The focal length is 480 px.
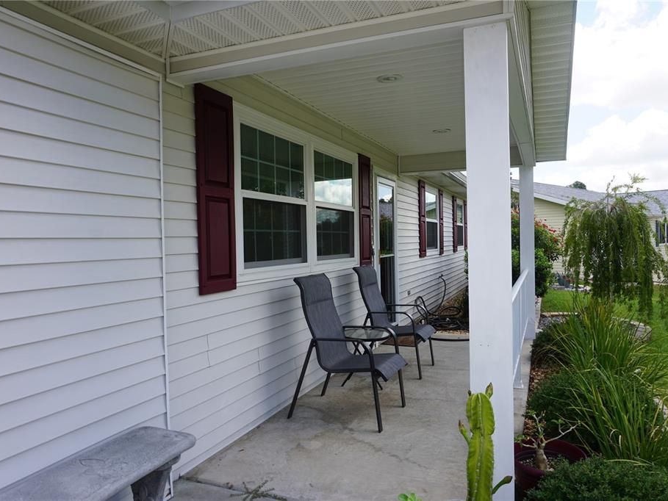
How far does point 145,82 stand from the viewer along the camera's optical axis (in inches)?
103

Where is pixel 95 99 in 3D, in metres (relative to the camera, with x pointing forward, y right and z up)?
(2.31, -1.15, 0.73)

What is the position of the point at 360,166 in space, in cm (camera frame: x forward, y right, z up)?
(573, 32, 101)

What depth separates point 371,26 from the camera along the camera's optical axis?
231cm

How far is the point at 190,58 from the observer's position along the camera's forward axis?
270 cm

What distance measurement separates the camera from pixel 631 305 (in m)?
5.46

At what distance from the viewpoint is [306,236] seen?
4449 millimetres

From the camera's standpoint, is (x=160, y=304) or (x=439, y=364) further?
(x=439, y=364)

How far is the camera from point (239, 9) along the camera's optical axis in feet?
7.13

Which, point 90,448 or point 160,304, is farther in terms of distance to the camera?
point 160,304

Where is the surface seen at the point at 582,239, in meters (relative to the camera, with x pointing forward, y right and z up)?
(6.01, 3.12, 0.13)

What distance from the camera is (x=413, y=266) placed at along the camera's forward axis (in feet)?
26.9

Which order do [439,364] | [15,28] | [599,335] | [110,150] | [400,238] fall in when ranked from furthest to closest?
[400,238]
[439,364]
[599,335]
[110,150]
[15,28]

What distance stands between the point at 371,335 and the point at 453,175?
5.58m

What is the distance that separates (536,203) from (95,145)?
730 inches

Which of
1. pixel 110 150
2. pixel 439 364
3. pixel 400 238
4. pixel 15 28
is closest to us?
pixel 15 28

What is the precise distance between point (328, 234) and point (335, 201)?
394 millimetres

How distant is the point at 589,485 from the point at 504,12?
2.10 meters

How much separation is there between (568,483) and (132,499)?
6.94ft

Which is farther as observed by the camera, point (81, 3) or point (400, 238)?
point (400, 238)

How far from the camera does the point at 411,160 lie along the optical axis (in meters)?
7.28

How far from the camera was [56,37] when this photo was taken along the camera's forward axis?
83.6 inches

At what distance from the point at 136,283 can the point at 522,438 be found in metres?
2.42
